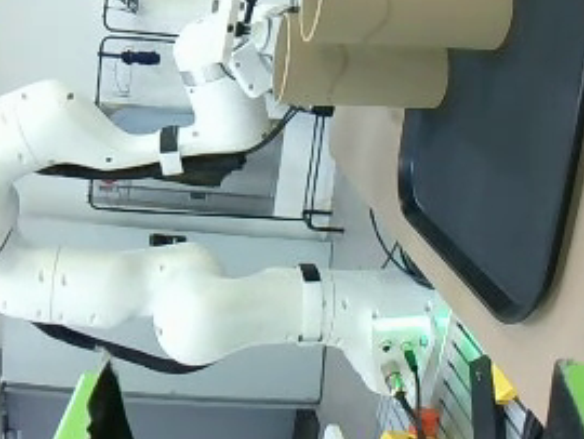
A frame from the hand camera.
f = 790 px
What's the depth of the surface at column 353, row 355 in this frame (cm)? 110 centimeters
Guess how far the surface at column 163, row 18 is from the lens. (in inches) 162 inches
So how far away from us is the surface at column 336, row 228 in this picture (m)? 4.51 meters
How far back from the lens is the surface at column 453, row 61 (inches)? 28 inches
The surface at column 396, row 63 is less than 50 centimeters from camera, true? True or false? False
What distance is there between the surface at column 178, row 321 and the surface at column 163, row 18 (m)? 3.40 meters
